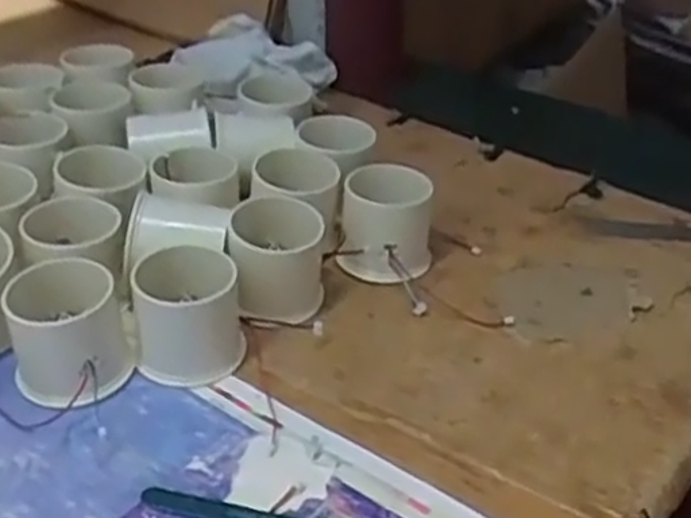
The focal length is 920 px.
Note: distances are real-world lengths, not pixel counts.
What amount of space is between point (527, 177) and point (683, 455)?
0.860ft

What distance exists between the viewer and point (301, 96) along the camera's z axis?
2.078ft

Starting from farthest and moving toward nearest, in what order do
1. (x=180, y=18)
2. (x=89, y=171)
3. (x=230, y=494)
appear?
(x=180, y=18), (x=89, y=171), (x=230, y=494)

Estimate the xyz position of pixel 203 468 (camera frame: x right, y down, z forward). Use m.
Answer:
(-0.064, 0.094, 0.415)

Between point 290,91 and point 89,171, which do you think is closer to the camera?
point 89,171

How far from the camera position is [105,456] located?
41.8 centimetres

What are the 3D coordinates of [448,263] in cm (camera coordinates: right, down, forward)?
(6.2, 0.3, 55.2)

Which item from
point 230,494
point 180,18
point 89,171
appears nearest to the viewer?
point 230,494

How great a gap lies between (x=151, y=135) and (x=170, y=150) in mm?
19

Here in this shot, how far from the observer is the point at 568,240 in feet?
1.90

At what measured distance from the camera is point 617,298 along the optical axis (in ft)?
1.71

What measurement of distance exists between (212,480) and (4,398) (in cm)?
11.5

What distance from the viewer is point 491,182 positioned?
63.3 centimetres

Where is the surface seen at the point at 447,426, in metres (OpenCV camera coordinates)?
(0.048, 0.079, 0.435)

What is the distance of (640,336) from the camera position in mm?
494

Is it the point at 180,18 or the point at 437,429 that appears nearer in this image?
the point at 437,429

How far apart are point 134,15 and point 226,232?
1.383 feet

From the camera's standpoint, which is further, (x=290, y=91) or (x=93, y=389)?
(x=290, y=91)

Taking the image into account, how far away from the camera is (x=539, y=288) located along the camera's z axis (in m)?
0.53

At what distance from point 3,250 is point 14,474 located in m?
0.12

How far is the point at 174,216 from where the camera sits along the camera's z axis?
1.610 feet

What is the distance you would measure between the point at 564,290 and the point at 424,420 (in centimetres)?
13.9

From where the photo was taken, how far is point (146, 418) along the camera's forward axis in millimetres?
440
